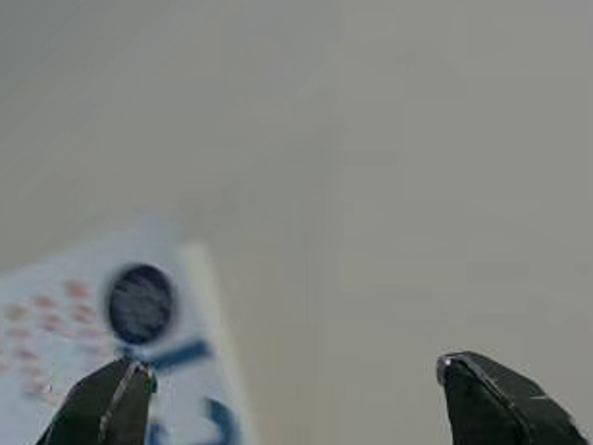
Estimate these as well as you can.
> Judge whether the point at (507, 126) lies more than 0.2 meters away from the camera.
Yes
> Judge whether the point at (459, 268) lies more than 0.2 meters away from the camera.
Yes
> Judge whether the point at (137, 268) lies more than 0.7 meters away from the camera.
No
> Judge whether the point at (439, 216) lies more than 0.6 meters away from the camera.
No
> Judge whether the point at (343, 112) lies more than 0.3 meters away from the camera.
Yes
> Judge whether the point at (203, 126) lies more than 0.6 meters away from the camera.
No
